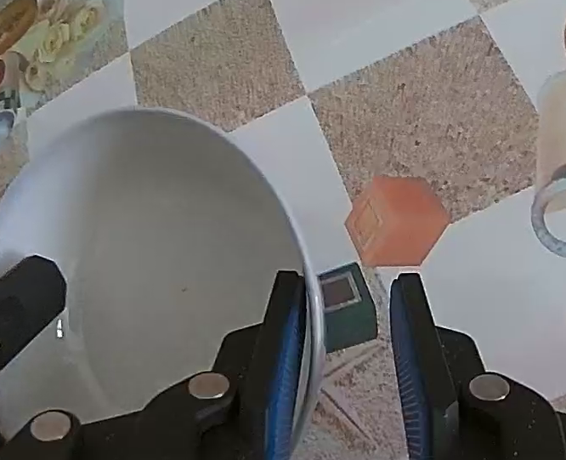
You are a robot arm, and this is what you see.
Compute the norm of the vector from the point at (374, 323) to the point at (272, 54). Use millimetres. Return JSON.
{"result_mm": 103}
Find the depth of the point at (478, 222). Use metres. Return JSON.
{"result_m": 0.149}
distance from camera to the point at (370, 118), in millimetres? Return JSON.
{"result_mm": 167}
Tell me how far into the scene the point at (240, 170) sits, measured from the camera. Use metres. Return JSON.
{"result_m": 0.135}
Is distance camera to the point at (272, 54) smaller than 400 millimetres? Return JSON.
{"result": true}
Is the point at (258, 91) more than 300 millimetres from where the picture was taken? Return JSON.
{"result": false}
